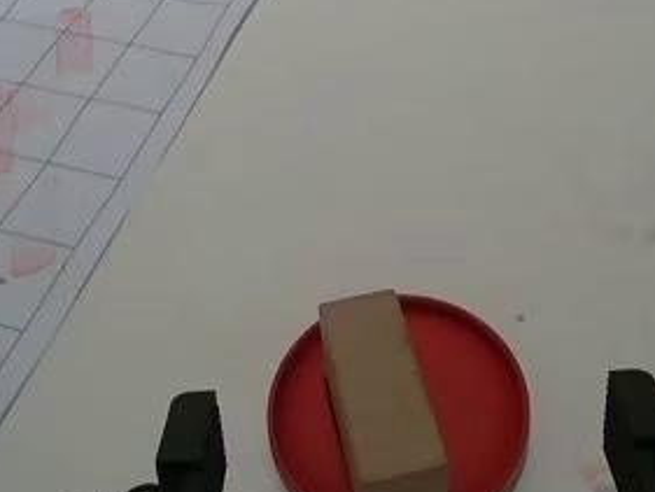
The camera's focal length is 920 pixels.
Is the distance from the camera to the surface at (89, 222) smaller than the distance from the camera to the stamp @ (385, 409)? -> no
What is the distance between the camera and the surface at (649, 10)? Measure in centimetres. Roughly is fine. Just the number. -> 32
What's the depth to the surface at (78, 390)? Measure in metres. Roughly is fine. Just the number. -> 0.25
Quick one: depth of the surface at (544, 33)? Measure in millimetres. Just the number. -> 316
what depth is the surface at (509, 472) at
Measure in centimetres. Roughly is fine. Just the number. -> 22
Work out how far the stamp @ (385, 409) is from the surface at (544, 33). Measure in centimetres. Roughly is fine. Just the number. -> 17
